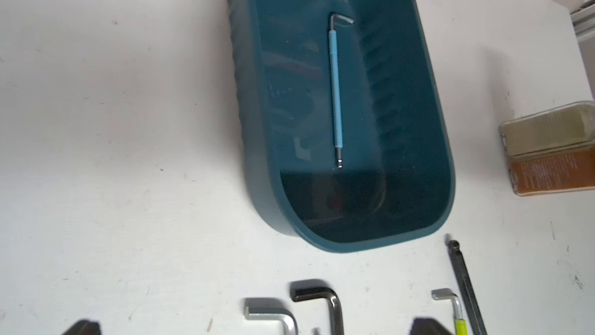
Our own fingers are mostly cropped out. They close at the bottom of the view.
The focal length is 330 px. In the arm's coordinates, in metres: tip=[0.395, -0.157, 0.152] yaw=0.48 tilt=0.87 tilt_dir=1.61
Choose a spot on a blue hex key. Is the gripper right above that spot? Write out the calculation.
Blue hex key: pixel (335, 88)
Where the gripper would land: (161, 288)
Gap right in the image ≈ 0.144 m
Gap up in the image ≈ 0.156 m
Image right, in the arm's axes = (cos(yaw), sin(yaw)) = (cos(0.48), sin(0.48)) = (0.887, 0.462)
Image up, in the arm's axes = (-sin(yaw), cos(yaw)) = (-0.462, 0.887)
Move = gap right · image right + gap up · image up = 0.144 · (0.887, 0.462) + 0.156 · (-0.462, 0.887) = (0.056, 0.205) m
New position = tip + move = (0.395, -0.157) + (0.056, 0.205) = (0.451, 0.048) m
Length of the move = √(0.056² + 0.205²) = 0.213 m
Lined up (within 0.02 m)? 0.213 ≥ 0.02, so no
